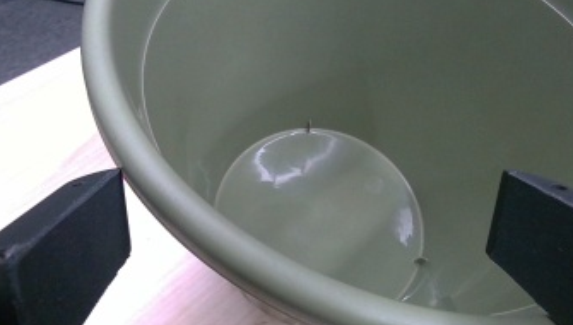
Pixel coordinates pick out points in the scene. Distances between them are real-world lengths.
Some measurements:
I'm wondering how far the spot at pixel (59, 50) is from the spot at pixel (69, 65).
1.118 m
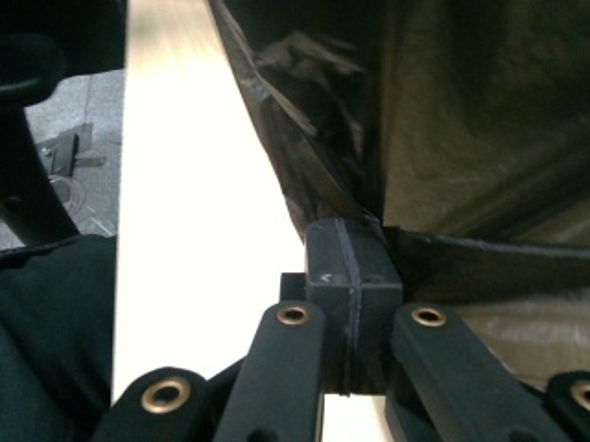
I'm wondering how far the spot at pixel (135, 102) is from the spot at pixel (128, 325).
0.152 m
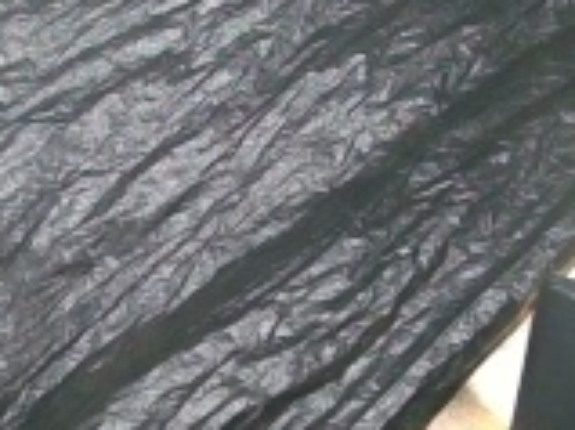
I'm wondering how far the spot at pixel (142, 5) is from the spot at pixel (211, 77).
0.022 m
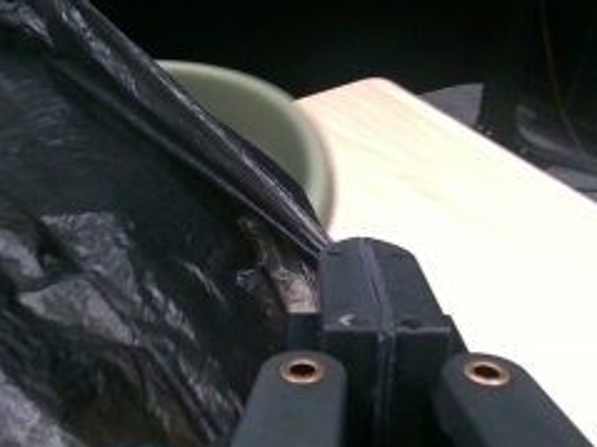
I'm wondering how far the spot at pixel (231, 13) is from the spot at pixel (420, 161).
0.870 m
